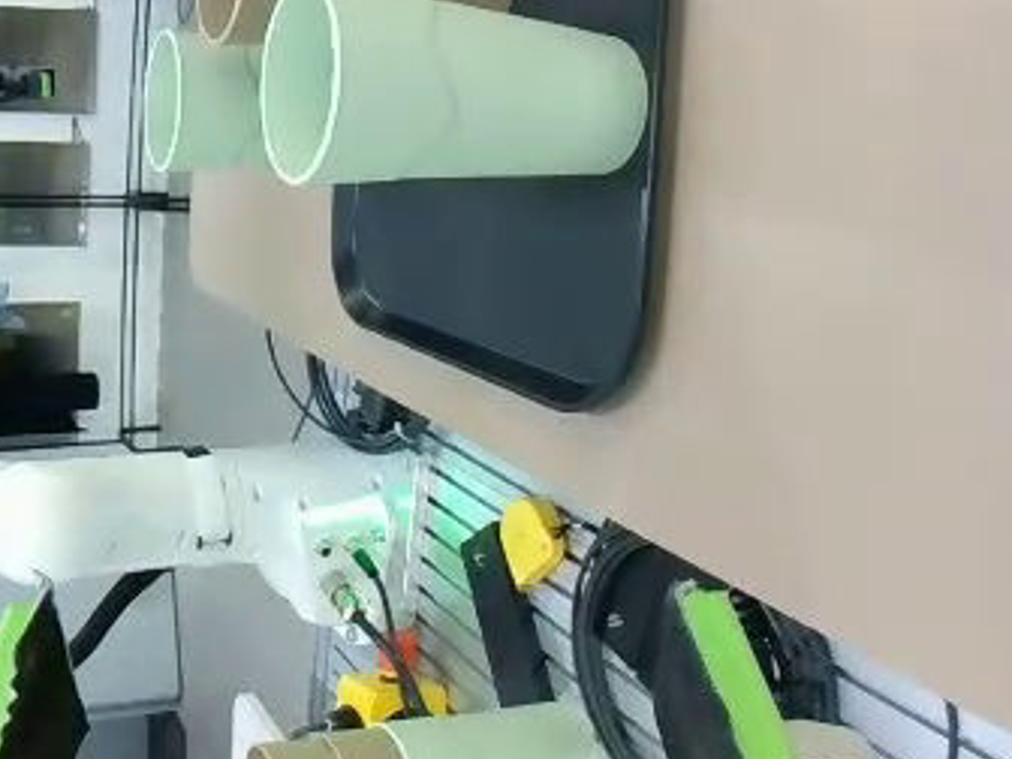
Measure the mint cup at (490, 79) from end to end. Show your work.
True span ≈ 17.3 cm
Endpoints: (260, 79), (646, 79)
Span in the image = 646 − 260 = 386 px
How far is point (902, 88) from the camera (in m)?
0.35
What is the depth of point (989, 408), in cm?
32.2
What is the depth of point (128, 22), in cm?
417.6
